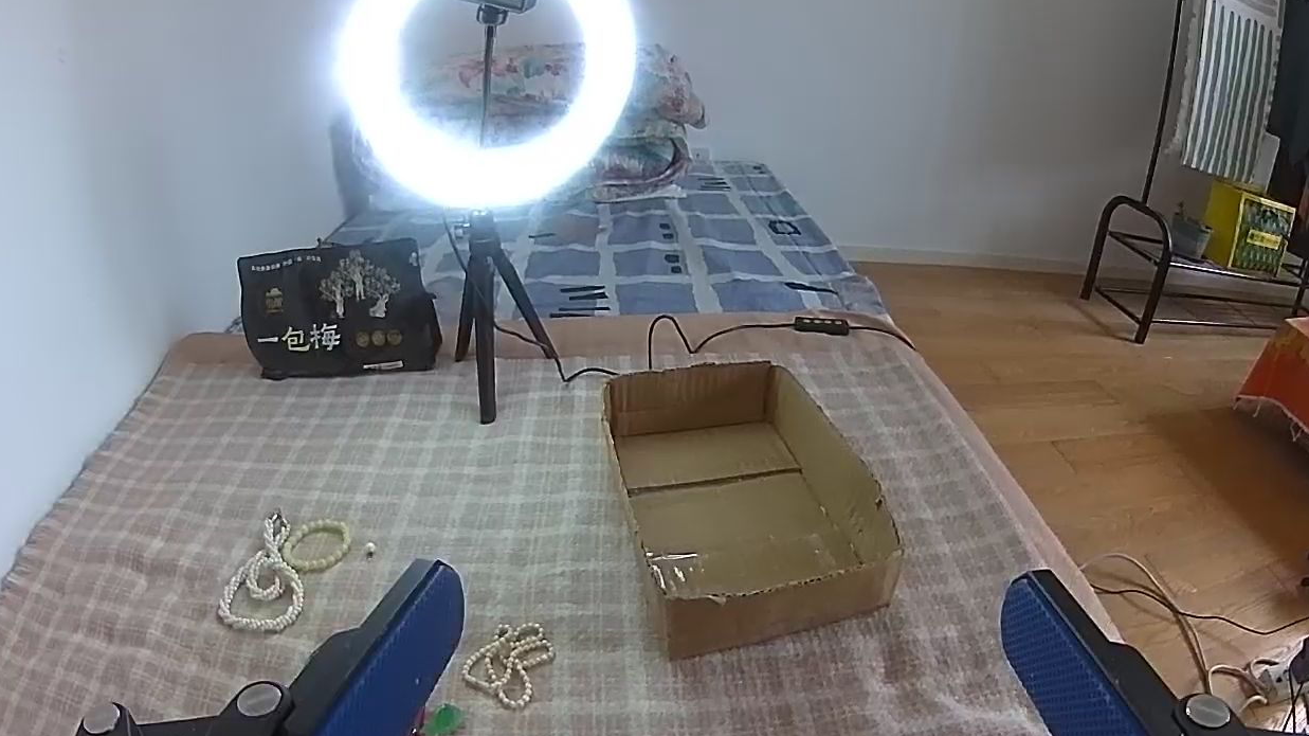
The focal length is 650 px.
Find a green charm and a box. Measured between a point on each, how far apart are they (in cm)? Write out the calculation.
Green charm: at (448, 716), depth ≈ 33.2 cm
Box: at (765, 530), depth ≈ 49.8 cm
Difference across the image ≈ 21.8 cm
Depth difference = 49.8 - 33.2 = 16.6 cm
Distance = sqrt(difference across the image^2 + depth difference^2) = sqrt(21.8^2 + 16.6^2) = 27.4 cm
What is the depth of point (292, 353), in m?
0.624
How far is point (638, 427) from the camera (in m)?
0.589
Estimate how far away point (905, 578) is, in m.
0.463
